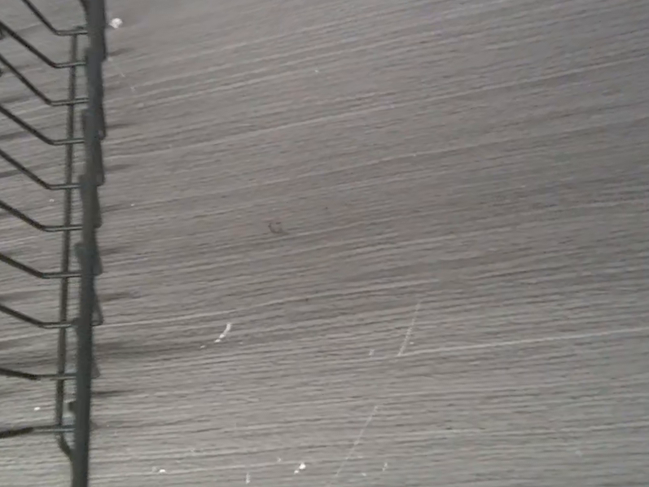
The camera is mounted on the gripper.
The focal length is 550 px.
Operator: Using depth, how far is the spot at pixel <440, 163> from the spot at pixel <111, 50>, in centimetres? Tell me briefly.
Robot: Close to 22.3 cm.
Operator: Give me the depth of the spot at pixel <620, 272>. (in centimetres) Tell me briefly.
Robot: 29.1 cm from the camera.
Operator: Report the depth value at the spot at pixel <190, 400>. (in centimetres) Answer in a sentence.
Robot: That's 27.4 cm.
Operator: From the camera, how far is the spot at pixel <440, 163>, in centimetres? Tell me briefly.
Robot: About 31.4 cm from the camera.
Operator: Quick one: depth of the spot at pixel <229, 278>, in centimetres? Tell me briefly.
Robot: About 29.6 cm.
